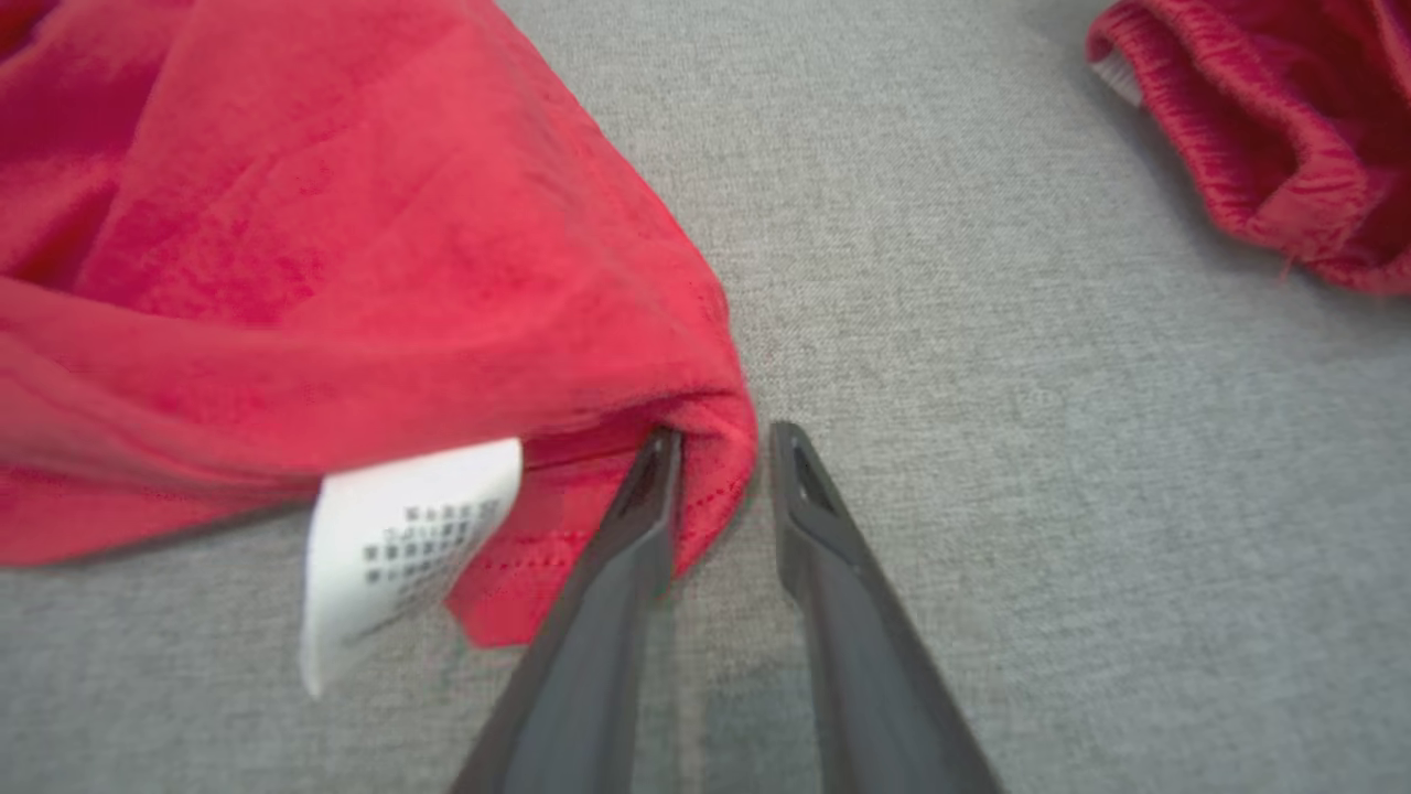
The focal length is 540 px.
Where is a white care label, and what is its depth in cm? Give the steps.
Location: (409, 511)
Endpoints: (341, 472), (440, 600)
Apparent span = √((440 - 341)² + (600 - 472)²) = 162 px
True span ≈ 2.2 cm
Distance = focal length × true span / apparent span = 540 × 2.2 / 162 = 7.3 cm
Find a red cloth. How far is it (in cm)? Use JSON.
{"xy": [349, 266], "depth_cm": 9.8}
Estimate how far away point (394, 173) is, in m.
0.100
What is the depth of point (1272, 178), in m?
0.115
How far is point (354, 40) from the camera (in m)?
0.105
